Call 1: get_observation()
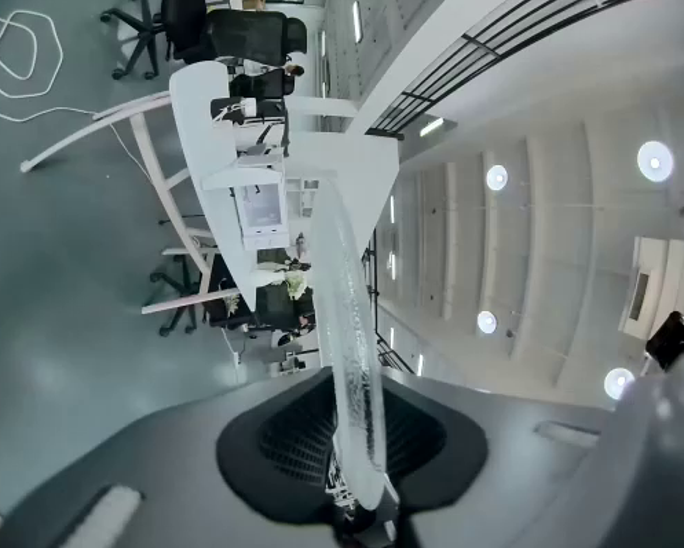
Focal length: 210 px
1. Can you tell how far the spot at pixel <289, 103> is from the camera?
2.84 m
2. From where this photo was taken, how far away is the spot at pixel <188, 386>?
1.68 m
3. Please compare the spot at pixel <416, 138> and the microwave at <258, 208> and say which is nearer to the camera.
the microwave at <258, 208>
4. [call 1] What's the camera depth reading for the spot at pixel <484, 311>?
4.10 m
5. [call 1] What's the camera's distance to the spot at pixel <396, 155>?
4.20 m
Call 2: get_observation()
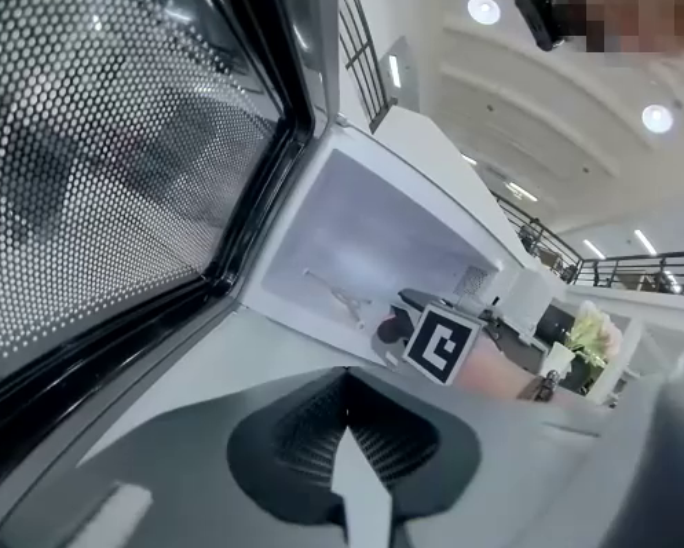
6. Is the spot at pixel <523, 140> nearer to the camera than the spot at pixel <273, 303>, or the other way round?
the spot at pixel <273, 303>
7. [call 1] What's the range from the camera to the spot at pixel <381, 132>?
4.07 m
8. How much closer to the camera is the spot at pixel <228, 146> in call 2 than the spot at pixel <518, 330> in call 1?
3.32 m
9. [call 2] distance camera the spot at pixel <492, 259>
0.25 m
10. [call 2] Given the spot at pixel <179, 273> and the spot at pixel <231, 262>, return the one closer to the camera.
the spot at pixel <179, 273>
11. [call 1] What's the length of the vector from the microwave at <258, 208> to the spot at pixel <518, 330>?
4.94 m
